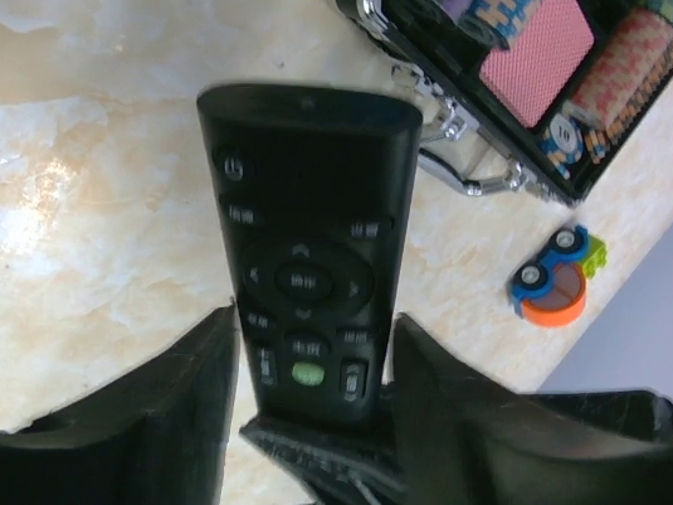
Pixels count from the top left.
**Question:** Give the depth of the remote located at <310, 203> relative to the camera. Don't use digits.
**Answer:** eleven centimetres

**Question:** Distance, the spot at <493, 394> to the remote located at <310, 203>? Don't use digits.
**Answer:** five centimetres

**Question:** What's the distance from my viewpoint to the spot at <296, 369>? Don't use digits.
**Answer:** fifteen centimetres

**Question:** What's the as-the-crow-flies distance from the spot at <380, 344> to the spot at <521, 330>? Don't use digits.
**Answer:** fifty-two centimetres

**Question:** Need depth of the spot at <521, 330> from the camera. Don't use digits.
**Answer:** sixty-two centimetres

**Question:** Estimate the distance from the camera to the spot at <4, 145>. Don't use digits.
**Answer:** nineteen centimetres

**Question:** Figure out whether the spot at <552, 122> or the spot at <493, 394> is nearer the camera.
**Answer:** the spot at <493, 394>

